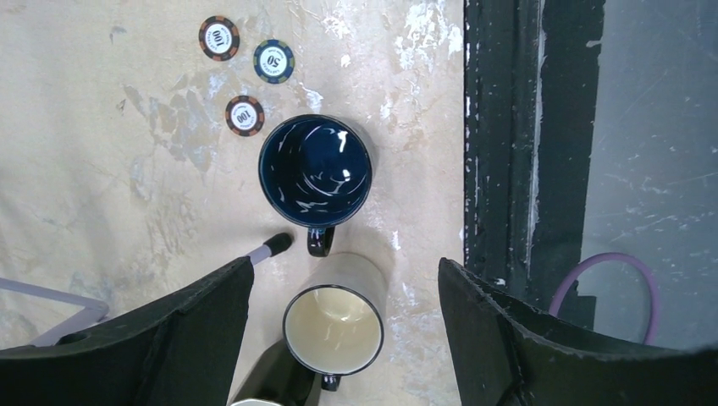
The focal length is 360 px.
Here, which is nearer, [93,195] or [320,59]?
[320,59]

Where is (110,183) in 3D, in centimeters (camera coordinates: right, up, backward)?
(-28.0, 2.5, -39.7)

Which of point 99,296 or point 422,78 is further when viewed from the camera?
point 99,296

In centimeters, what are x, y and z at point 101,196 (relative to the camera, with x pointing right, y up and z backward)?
(-29.4, 1.1, -40.2)

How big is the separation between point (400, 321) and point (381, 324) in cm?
10.1

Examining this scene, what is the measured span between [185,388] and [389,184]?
28.8cm

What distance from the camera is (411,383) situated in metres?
0.415

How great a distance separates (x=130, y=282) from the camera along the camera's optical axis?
42.5cm

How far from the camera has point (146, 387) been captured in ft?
0.242

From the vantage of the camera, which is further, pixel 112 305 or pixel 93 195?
pixel 112 305

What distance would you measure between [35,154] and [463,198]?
0.466 metres

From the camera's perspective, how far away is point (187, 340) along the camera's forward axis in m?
0.091

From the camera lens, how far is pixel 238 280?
12.7 centimetres

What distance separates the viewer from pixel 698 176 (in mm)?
319

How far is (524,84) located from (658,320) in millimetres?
268

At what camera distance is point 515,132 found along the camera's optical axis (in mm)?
332

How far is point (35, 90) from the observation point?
38.0cm
